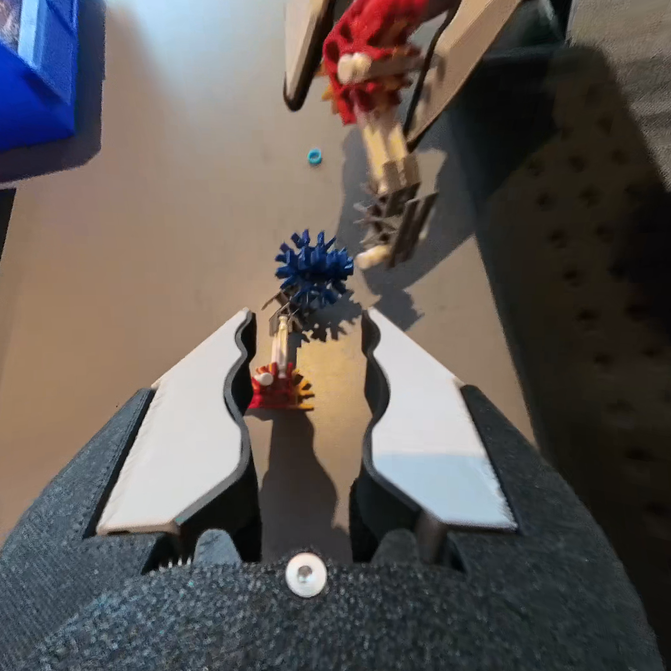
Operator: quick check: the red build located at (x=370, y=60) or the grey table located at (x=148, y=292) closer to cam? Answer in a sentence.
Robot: Comparing the red build located at (x=370, y=60) with the grey table located at (x=148, y=292), the nearer to the camera is the red build.
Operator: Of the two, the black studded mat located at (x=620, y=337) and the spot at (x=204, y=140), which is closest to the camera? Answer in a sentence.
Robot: Checking the black studded mat located at (x=620, y=337) against the spot at (x=204, y=140), the one with less depth is the black studded mat located at (x=620, y=337).
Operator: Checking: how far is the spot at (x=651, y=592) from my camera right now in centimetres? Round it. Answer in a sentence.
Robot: The camera sees the spot at (x=651, y=592) at a depth of 15 cm.
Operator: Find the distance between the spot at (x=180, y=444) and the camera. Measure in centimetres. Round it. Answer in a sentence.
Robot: Along the camera's viewing axis, the spot at (x=180, y=444) is 7 cm out.
